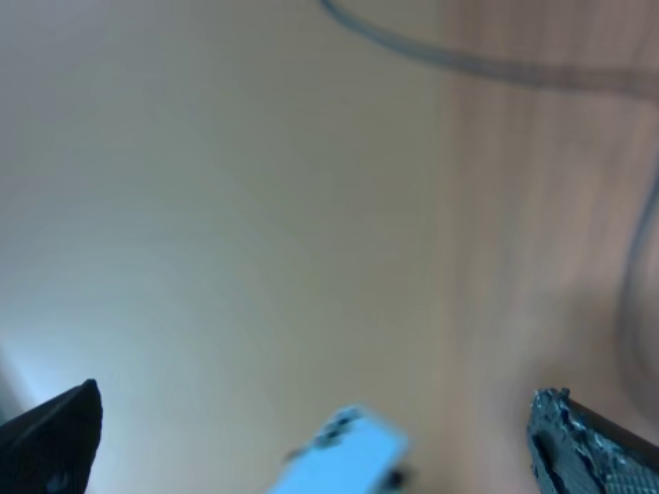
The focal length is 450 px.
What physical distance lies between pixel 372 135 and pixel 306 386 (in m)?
0.439

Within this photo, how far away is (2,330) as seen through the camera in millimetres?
661

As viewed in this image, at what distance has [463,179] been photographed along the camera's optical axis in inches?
22.82

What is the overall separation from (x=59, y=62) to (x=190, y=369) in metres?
0.485

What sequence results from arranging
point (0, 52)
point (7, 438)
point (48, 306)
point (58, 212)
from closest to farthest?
point (7, 438)
point (0, 52)
point (58, 212)
point (48, 306)

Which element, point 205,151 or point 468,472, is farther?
point 468,472

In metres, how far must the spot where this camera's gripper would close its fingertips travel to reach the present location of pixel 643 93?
0.253

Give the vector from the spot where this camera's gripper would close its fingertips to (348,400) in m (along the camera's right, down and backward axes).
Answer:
(0.036, 0.237, -0.697)

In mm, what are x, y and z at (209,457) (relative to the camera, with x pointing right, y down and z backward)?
(-226, 396, -826)

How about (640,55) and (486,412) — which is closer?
(640,55)

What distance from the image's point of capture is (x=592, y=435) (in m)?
0.075

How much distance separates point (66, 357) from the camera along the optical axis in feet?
2.281

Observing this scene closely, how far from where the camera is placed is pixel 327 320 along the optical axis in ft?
2.356

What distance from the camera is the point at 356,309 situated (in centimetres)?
71.5

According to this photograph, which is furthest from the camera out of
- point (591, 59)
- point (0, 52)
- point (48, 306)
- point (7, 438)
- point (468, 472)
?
point (468, 472)

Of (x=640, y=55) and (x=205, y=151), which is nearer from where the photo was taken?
(x=640, y=55)

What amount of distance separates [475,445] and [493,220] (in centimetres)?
39.2

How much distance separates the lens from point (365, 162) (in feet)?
1.996

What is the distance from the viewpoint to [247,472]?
853 mm

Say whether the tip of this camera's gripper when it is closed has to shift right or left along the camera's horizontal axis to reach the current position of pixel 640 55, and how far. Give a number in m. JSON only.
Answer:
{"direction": "right", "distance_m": 0.167}

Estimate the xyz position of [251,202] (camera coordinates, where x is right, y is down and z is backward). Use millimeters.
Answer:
(-108, -62, -618)

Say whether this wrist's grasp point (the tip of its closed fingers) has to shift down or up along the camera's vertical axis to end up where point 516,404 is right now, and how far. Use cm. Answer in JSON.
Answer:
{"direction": "down", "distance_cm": 14.1}

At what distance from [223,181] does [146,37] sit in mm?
193

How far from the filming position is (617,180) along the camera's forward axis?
0.273 meters

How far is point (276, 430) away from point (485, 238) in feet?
1.722

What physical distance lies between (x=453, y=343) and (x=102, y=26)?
66.7cm

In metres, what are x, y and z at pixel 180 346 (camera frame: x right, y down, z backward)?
(-0.240, 0.160, -0.710)
